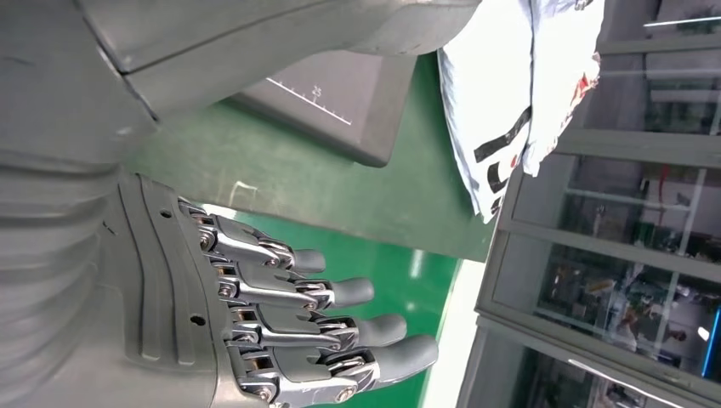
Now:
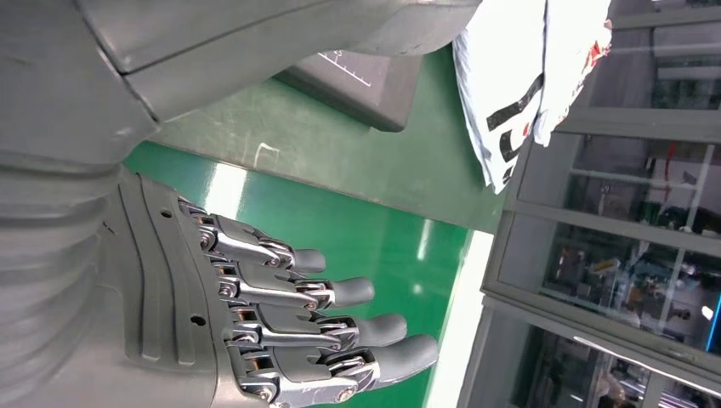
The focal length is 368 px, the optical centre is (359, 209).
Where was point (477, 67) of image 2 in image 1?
[463, 101]
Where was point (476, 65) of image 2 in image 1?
[462, 99]
